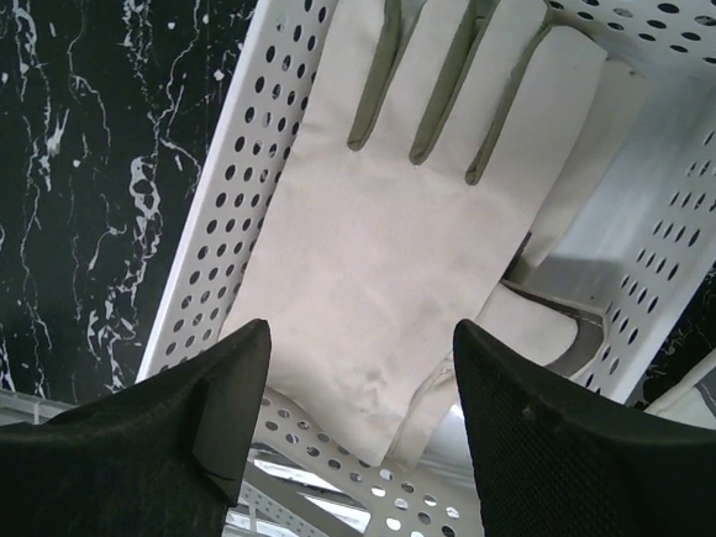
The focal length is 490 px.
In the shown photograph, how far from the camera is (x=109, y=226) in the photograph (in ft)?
1.182

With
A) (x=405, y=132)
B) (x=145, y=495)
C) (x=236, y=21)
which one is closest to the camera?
(x=145, y=495)

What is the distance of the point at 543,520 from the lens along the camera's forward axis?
7.8 centimetres

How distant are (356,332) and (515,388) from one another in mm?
200

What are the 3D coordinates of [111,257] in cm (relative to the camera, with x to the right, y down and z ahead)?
(-18.4, -0.8, 36.4)

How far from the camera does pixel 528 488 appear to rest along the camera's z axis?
8.4 cm

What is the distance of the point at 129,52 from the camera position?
33.3 cm

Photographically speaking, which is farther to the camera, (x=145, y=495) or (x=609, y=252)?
(x=609, y=252)

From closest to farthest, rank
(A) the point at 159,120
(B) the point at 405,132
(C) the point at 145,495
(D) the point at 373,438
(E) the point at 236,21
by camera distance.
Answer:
(C) the point at 145,495 < (B) the point at 405,132 < (D) the point at 373,438 < (E) the point at 236,21 < (A) the point at 159,120

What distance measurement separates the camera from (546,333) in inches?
8.85

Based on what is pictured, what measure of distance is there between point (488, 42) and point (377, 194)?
94 mm

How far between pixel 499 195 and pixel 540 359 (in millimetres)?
82

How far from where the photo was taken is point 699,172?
207mm

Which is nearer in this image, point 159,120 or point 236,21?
point 236,21

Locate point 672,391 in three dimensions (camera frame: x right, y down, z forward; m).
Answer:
(0.131, 0.051, 0.196)

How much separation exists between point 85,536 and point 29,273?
408mm

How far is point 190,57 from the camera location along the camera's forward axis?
0.318m

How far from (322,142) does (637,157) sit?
0.164m

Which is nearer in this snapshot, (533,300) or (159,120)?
(533,300)

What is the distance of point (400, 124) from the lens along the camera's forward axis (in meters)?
0.257

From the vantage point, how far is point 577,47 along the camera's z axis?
21.2 centimetres

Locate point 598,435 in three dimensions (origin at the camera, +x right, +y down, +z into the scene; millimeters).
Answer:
(31, 22, 62)

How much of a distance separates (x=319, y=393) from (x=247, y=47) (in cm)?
19.7
